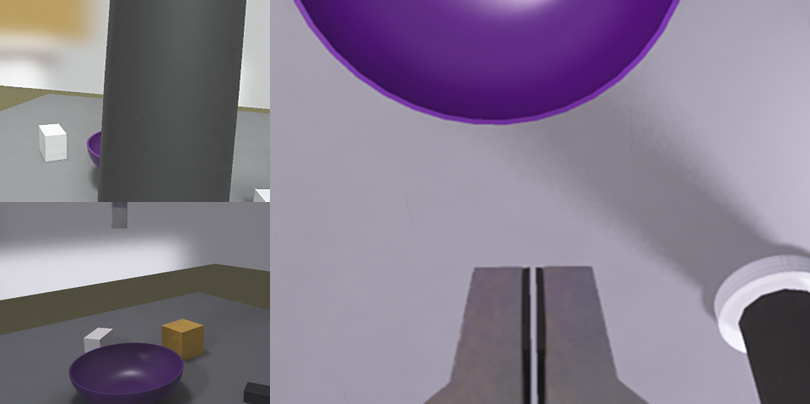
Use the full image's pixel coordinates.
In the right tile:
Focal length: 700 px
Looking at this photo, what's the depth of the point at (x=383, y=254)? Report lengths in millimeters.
497mm
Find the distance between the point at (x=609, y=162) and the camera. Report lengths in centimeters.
44.7cm
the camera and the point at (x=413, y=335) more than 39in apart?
no
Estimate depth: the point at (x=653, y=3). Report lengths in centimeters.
34.1cm
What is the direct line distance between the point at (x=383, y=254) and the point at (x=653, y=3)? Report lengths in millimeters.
263mm
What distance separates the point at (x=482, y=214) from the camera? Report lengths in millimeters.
475mm
